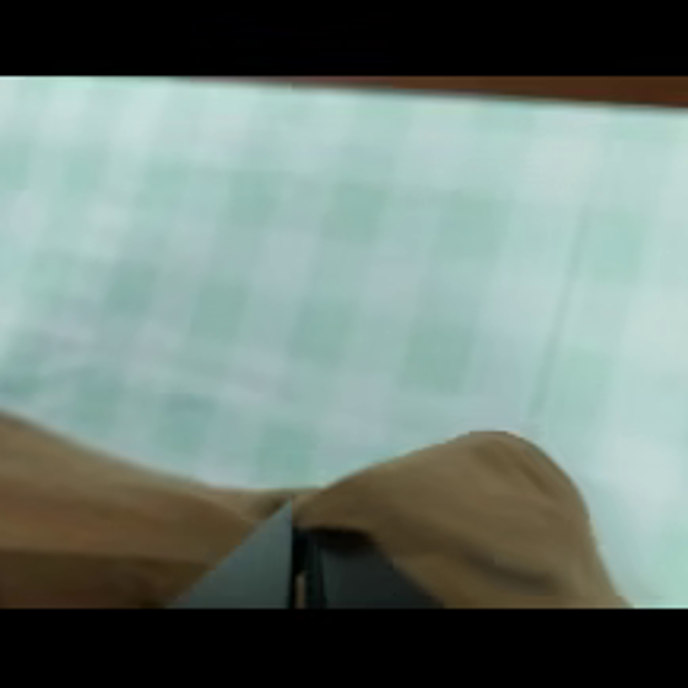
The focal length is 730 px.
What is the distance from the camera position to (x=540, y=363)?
1.354 ft

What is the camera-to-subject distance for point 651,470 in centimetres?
38.3

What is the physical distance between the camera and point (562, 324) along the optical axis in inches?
16.28

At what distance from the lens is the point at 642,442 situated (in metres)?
0.389

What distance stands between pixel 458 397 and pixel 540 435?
0.162ft

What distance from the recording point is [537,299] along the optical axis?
42.0cm

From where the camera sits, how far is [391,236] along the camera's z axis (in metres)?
0.455

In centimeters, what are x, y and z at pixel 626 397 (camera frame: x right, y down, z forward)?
(15.0, 2.9, 39.8)

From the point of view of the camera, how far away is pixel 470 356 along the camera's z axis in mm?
424

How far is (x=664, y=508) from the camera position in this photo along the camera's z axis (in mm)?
377

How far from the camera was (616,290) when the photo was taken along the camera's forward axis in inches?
16.09

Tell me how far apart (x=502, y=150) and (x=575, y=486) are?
0.201 metres

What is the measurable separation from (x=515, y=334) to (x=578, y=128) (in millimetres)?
124

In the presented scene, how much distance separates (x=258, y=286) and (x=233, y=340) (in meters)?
0.039

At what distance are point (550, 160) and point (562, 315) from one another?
93 mm

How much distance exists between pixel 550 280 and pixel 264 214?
0.187 metres

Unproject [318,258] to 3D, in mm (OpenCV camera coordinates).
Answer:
(-16, -55, 467)

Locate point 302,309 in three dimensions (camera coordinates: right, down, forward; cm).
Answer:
(-2.6, -2.2, 46.2)
